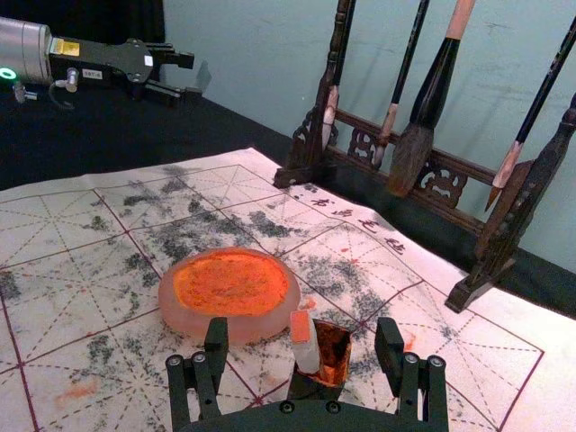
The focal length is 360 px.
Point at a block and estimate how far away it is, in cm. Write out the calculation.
Location: (304, 344)
Edge pixels: (290, 344), (317, 339)
Size in the image = √((317 - 290)² + (344 - 339)²) = 27 px
Actual size ≈ 1.1 cm
Depth = focal length × actual size / size in the image = 360 × 1.1 / 27 = 14.7 cm
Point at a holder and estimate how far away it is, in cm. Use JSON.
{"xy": [337, 353], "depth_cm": 21.2}
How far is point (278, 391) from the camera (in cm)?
21.3
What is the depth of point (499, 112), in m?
0.393
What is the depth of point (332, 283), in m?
0.305
